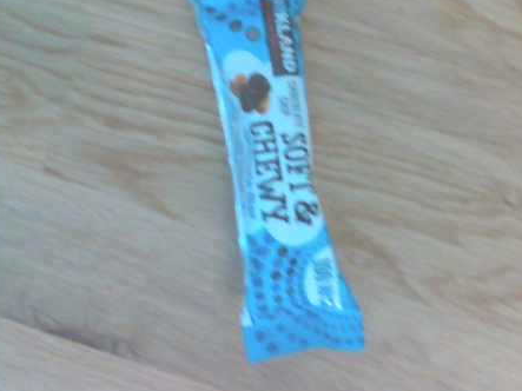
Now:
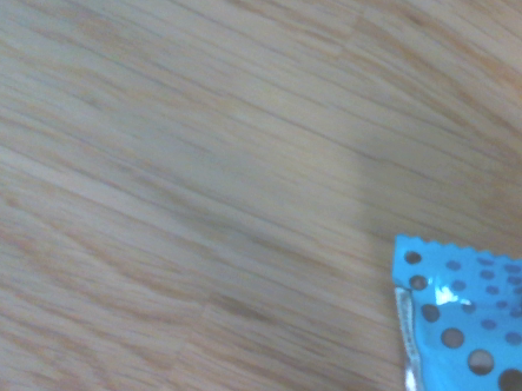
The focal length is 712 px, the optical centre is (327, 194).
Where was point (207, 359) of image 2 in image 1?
[97, 75]
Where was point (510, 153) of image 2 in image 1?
out of view
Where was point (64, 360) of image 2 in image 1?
[14, 84]
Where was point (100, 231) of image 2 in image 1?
[25, 9]
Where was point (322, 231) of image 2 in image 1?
out of view
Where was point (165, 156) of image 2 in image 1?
out of view
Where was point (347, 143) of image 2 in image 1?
out of view
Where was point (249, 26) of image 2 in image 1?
out of view
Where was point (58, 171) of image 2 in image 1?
out of view
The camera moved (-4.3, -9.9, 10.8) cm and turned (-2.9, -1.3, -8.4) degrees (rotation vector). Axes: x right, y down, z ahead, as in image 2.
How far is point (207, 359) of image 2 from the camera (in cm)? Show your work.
In image 1: (97, 75)
Lens distortion: small
With the camera's turn undone = (97, 75) rotated by (2.9, 1.3, 8.4) degrees = (135, 7)
Shift in y = 7 − 359 = -352 px
Pixels from centre = 7 − 194 = -187 px
Depth = (focal length × move down − pixels from centre × move ahead) / shift = (712 × (-9.9) − (-187) × 10.8) / (-352) = (-7048.8 − (-2019.6)) / (-352) = -5029.2 / (-352) = 14.3 cm
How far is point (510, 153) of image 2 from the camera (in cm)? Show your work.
In image 1: out of view, so can't triangulate
Depth by eye ≈ 14.6 cm
